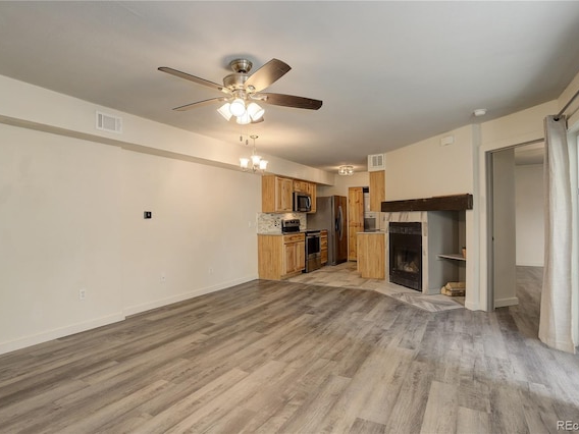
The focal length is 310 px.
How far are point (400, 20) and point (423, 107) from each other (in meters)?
1.86

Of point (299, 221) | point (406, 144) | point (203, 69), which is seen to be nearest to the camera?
point (203, 69)

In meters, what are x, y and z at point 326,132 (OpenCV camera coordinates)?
(0.58, -1.31, 4.76)

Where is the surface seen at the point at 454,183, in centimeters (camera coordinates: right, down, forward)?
(254, -51, 467)

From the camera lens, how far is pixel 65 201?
145 inches

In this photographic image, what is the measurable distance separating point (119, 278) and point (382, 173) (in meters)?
5.08

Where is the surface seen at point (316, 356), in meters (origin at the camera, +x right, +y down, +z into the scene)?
(0.26, 1.35, 2.96)

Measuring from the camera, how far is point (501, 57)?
2505mm

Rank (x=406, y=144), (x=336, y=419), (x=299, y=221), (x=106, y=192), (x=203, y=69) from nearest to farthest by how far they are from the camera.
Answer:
(x=336, y=419) → (x=203, y=69) → (x=106, y=192) → (x=406, y=144) → (x=299, y=221)

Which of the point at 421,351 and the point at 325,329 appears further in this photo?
the point at 325,329

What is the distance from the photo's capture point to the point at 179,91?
3213 millimetres

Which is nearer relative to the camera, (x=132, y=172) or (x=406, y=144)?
(x=132, y=172)

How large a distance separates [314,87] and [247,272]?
14.6ft

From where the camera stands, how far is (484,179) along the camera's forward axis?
427 centimetres

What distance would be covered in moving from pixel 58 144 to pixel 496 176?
19.0 ft

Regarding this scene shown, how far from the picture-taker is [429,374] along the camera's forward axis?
8.38 ft

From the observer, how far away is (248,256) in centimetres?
664

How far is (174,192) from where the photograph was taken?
504 centimetres

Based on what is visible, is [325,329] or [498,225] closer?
[325,329]

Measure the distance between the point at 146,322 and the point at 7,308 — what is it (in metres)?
1.39

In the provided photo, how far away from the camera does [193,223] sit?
17.6 ft

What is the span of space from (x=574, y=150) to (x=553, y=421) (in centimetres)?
261

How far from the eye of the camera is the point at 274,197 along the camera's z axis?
22.4 ft
